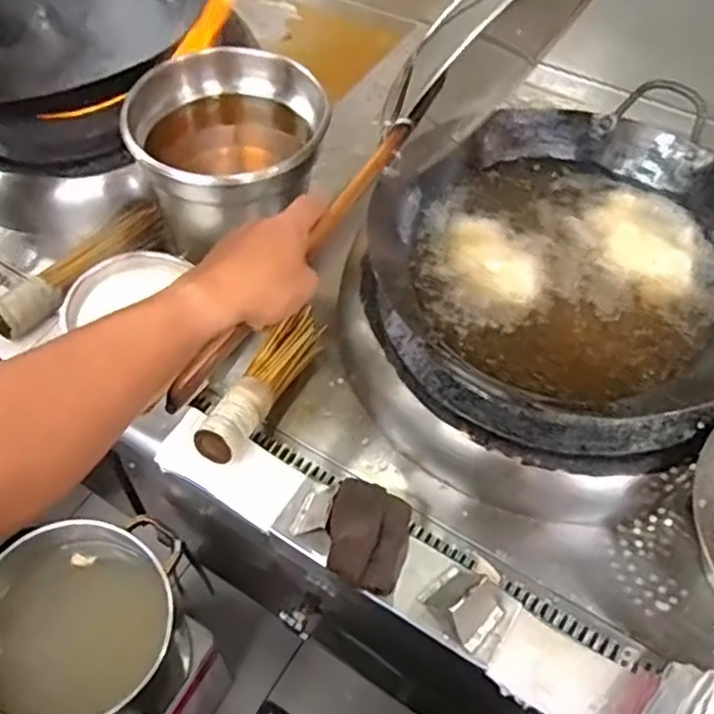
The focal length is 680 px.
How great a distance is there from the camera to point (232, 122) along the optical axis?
2.838ft

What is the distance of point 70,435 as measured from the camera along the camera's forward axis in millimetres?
379

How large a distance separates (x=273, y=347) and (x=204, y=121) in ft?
1.006

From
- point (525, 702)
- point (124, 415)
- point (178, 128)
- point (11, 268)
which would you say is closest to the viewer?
point (124, 415)

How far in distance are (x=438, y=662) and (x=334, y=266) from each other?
83.8 cm

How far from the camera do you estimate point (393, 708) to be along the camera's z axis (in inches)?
50.97

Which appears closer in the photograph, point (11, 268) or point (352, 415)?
point (352, 415)

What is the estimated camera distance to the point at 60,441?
14.74 inches

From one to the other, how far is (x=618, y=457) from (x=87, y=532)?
684 mm

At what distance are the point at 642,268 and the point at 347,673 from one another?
96.6 cm

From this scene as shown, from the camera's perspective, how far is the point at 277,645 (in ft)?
4.438

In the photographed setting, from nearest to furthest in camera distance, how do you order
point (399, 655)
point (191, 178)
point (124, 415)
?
1. point (124, 415)
2. point (191, 178)
3. point (399, 655)

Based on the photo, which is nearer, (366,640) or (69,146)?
(69,146)

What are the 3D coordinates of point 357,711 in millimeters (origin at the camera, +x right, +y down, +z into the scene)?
(0, 703, 1297)

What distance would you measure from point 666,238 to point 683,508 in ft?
0.995

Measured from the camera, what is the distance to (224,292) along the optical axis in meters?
0.438

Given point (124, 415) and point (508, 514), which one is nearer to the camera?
point (124, 415)

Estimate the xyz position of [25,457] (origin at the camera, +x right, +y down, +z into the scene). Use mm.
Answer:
(-187, 57, 361)

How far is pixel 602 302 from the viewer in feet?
2.525

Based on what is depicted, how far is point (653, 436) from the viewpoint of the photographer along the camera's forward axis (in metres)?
0.721

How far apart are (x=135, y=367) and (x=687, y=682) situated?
529 millimetres

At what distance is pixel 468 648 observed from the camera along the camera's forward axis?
640 mm

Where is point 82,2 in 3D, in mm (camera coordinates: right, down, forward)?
(-420, -538, 1030)
